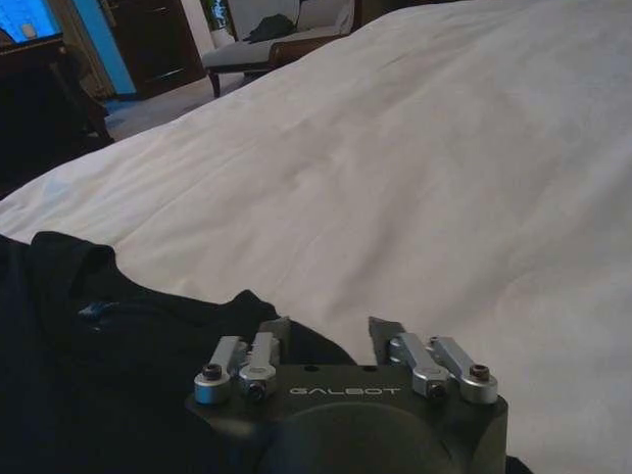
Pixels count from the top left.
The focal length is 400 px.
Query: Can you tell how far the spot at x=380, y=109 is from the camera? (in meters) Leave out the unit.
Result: 0.524
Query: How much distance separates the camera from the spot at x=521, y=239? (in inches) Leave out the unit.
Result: 10.6
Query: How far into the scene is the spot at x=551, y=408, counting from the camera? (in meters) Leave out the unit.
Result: 0.182
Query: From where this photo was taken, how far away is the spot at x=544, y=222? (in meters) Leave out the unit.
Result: 0.277
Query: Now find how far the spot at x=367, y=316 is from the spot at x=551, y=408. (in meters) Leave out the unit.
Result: 0.107
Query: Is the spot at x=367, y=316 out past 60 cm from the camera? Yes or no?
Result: No
